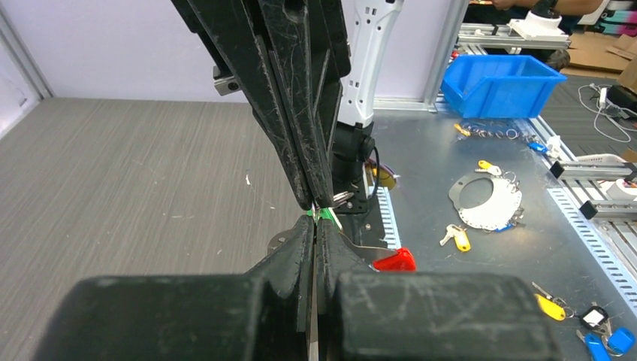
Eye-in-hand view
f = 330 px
1. camera to the spot at pixel (566, 121) distance pls
I need it in cm.
about 240.6 centimetres
2. camera to the spot at pixel (391, 347) distance pls
I need it in cm.
about 3.0 centimetres
3. camera to the spot at pixel (376, 44) distance pls
I need it in cm.
about 47.4 centimetres
4. camera to the spot at pixel (188, 196) distance pls
I need it in cm.
about 61.5 centimetres
5. camera to the spot at pixel (368, 147) distance pls
I need it in cm.
about 55.4 centimetres
6. camera to the spot at pixel (363, 97) distance pls
I need it in cm.
about 51.0 centimetres
7. please estimate depth for the spot at pixel (70, 140)
I need it in cm.
about 71.6 centimetres
8. Measure the spot at pixel (566, 121) to the spot at pixel (376, 44), straight line. I need it in cm.
about 263.3 centimetres
